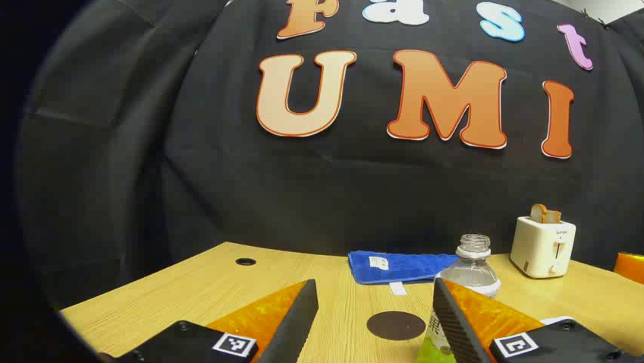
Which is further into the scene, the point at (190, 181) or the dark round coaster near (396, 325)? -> the point at (190, 181)
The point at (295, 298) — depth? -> 127 mm
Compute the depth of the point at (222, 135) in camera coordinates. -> 732 mm
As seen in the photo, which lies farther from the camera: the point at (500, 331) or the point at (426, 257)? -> the point at (426, 257)
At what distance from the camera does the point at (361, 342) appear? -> 279 mm
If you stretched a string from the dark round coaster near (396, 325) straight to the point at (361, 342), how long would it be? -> 79 mm
